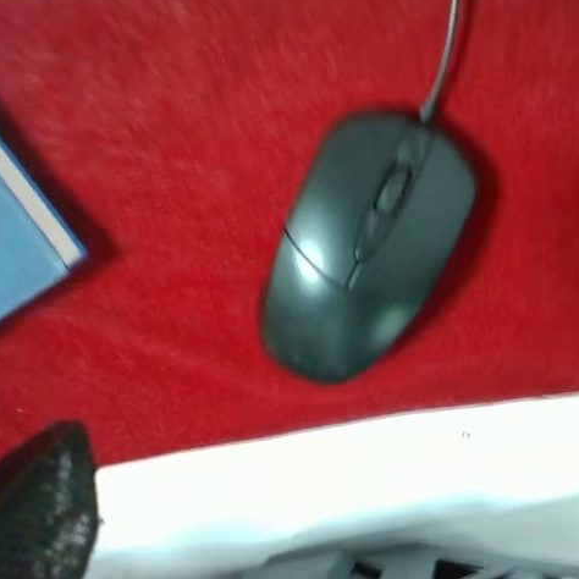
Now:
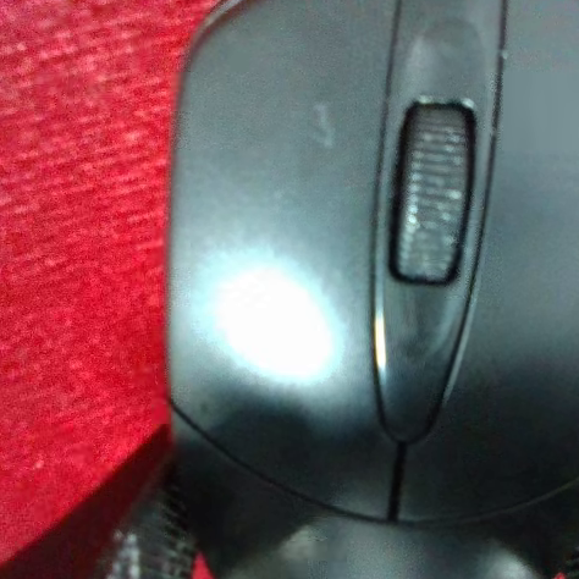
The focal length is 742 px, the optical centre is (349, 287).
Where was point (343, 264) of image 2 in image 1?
[357, 201]
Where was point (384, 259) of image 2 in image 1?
[371, 202]
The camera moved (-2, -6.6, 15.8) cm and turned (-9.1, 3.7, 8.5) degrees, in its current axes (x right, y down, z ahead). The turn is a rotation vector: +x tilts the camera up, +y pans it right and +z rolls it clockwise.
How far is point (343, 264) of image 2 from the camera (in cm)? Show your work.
Match in image 1: (357, 201)
Lens distortion: small
Without the rotation = (357, 201) rotated by (9.1, -3.7, -8.5) degrees = (286, 82)
Shift in y = 82 - 264 = -182 px
Pixels from centre = 82 - 287 = -205 px
Depth = (focal length * move down - pixels from centre * move ahead) / shift = (742 * (-6.6) - (-205) * 15.8) / (-182) = (-4897.2 - (-3239)) / (-182) = -1658.2 / (-182) = 9.1 cm
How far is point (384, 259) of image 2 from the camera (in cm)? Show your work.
Match in image 1: (371, 202)
Lens distortion: small
Without the rotation = (371, 202) rotated by (9.1, -3.7, -8.5) degrees = (301, 81)
Shift in y = 81 - 259 = -178 px
Pixels from centre = 81 - 287 = -206 px
Depth = (focal length * move down - pixels from centre * move ahead) / shift = (742 * (-6.6) - (-206) * 15.8) / (-178) = (-4897.2 - (-3254.8)) / (-178) = -1642.4 / (-178) = 9.2 cm
